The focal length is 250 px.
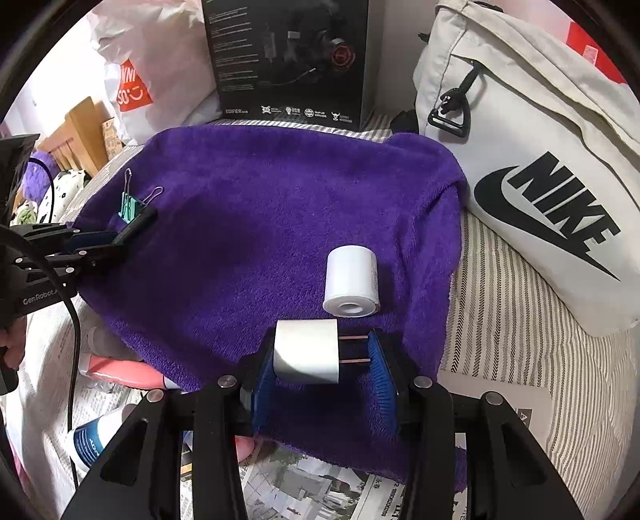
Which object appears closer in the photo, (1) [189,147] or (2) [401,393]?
(2) [401,393]

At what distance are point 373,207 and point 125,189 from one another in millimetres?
256

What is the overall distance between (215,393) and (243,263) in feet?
0.345

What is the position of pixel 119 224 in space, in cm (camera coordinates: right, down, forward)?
(-21.1, -4.9, 18.3)

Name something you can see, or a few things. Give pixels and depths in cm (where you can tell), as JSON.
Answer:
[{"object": "clip", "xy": [129, 209], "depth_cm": 17.8}, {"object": "white paper roll", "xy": [350, 282], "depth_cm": 12.0}, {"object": "blue-labelled tube", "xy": [92, 440]}, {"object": "white plug adapter", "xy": [306, 352], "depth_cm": 9.7}, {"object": "pink tube", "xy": [120, 372]}]

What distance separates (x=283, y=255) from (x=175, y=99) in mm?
301

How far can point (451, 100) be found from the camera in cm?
13.2

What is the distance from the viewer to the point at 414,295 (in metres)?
0.135

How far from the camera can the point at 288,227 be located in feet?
0.574

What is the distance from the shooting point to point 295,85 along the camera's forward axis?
0.230 meters

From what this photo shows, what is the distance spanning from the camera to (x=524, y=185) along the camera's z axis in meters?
0.124

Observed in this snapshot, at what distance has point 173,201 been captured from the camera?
7.71 inches

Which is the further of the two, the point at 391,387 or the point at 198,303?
the point at 198,303

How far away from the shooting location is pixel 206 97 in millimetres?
264

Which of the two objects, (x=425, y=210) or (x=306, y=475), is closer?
(x=306, y=475)

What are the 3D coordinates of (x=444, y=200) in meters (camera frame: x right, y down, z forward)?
(0.082, -0.049, 0.150)

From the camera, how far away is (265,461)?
0.100 m

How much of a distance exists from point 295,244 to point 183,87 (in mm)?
299
